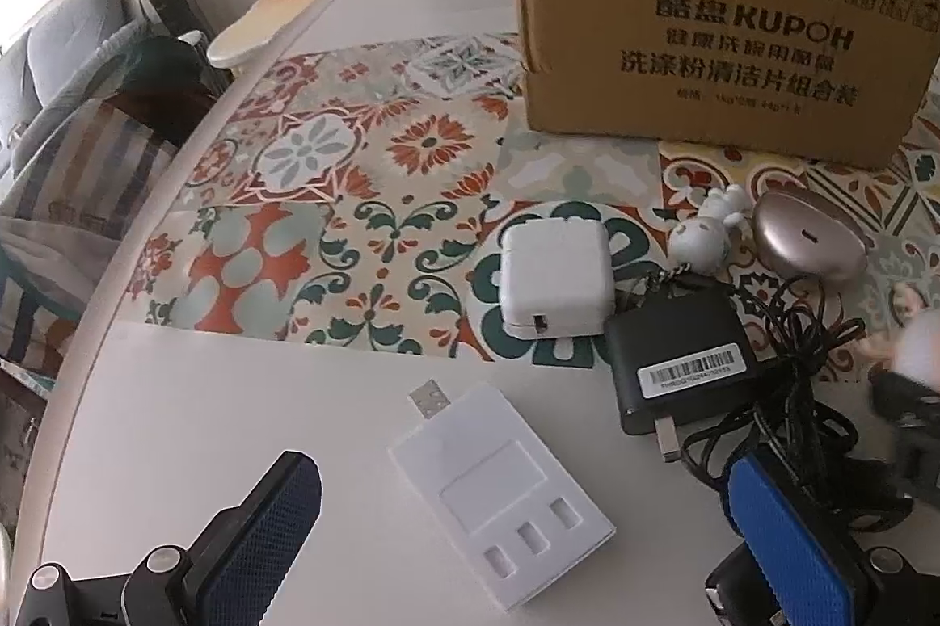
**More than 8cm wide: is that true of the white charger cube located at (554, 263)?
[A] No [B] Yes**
A

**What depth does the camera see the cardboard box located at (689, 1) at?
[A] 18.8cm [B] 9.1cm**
A

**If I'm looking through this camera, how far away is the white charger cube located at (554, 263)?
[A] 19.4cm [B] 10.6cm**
A

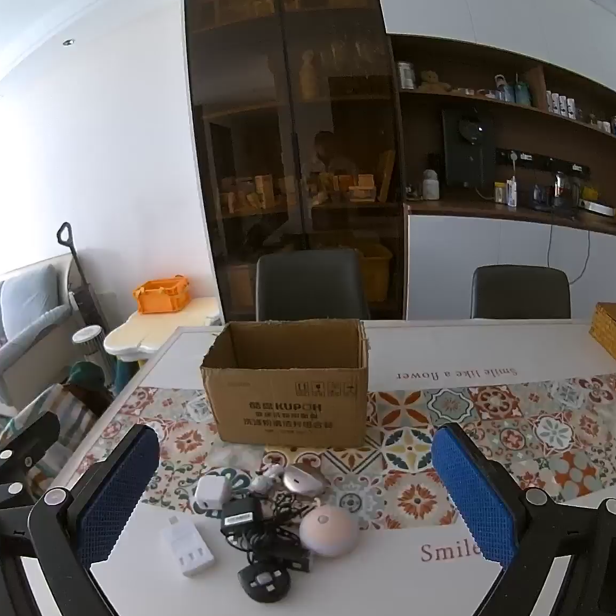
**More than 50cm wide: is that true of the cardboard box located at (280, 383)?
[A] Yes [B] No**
B

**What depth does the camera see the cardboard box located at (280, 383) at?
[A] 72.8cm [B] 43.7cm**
B

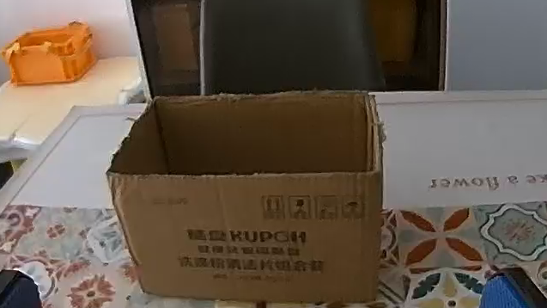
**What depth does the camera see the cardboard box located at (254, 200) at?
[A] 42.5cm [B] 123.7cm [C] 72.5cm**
A

